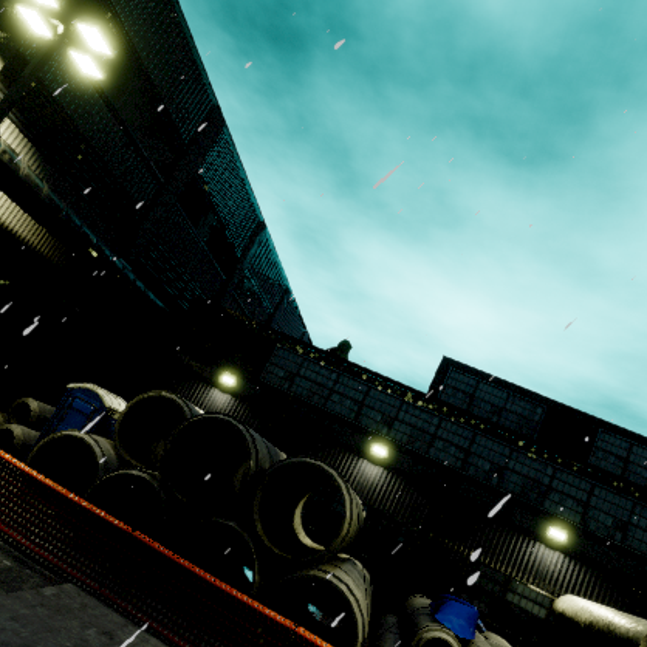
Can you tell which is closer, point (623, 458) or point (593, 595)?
point (593, 595)

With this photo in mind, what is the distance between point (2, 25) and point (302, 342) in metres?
11.9

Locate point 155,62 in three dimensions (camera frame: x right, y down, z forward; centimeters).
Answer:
(-566, -864, 1759)

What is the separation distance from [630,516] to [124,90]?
69.0 feet

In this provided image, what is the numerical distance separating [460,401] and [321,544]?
820 centimetres

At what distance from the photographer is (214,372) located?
18284mm

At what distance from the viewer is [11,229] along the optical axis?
14.6 meters

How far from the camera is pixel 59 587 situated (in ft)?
23.3

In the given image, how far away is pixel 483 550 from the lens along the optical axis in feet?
48.7

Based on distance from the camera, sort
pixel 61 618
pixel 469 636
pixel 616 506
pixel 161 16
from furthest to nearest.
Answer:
pixel 161 16
pixel 616 506
pixel 469 636
pixel 61 618

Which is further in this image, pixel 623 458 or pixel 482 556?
pixel 623 458

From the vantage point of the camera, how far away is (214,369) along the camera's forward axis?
722 inches

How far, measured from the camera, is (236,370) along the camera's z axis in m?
18.2

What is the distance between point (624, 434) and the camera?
18.5m

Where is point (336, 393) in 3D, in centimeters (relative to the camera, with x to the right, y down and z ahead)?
(47, 262, 1755)

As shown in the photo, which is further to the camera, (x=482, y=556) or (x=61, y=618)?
(x=482, y=556)

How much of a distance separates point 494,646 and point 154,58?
20.6 metres

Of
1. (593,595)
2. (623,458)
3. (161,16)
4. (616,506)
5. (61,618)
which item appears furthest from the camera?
(623,458)

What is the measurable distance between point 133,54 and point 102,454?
1279 cm

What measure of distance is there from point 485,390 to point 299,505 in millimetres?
9792

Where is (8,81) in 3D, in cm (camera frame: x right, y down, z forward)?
(-805, -608, 1325)

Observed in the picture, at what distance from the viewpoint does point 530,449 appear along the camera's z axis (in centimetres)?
1588

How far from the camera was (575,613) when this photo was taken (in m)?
12.5
